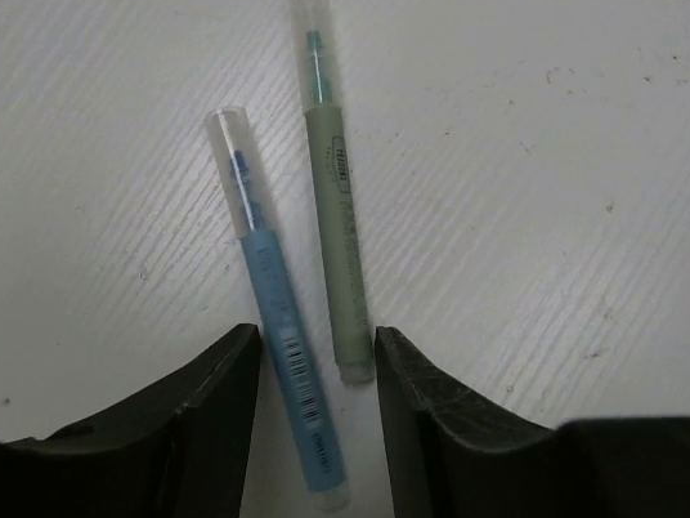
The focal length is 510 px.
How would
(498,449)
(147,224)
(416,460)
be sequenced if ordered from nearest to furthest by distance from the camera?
(498,449)
(416,460)
(147,224)

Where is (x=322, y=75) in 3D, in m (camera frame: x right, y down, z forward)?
(-0.007, -0.054, 0.151)

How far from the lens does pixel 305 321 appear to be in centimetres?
14.7

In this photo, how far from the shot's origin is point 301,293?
0.148 meters

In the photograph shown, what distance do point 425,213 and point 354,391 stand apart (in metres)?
0.057

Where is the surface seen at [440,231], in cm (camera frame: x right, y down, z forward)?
(2.9, -0.8, 15.2)

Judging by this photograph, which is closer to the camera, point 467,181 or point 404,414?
point 404,414

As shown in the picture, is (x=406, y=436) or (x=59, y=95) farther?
(x=59, y=95)

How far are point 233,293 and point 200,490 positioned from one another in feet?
0.236

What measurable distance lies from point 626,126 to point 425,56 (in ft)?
0.216

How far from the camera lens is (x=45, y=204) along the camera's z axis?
0.485 ft

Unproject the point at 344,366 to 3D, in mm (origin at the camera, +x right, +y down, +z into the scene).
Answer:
(0, 31, 144)

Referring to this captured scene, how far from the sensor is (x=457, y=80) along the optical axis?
0.157m

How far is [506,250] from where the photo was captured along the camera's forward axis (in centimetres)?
15.2

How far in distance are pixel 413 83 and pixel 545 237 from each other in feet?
0.202

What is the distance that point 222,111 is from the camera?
15.3cm

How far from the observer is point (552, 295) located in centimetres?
15.1

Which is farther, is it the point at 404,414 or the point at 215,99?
the point at 215,99

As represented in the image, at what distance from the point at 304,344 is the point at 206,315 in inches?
1.20

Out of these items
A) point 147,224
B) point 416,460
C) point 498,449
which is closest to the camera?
point 498,449

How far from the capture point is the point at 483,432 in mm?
71

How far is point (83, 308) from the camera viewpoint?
14.5 centimetres

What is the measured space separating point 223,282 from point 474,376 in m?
0.079
